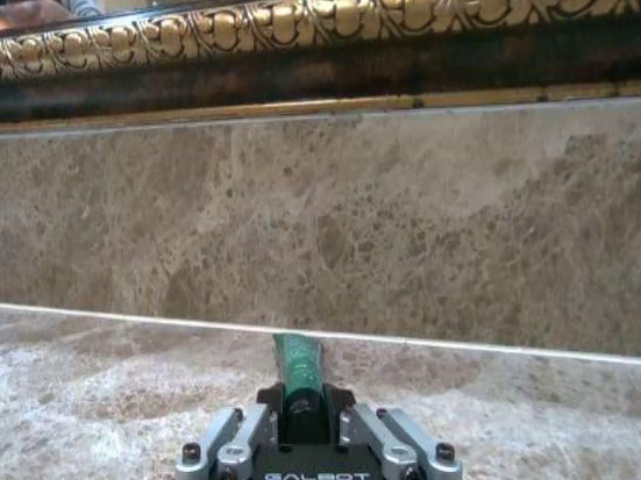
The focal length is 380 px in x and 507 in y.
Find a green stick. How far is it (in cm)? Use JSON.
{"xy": [298, 363], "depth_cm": 23.0}
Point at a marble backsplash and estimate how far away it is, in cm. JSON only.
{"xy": [282, 224], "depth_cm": 28.1}
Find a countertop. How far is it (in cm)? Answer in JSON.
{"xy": [49, 410], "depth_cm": 24.5}
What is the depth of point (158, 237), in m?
0.31
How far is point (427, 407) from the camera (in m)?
0.23
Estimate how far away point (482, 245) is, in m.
0.25
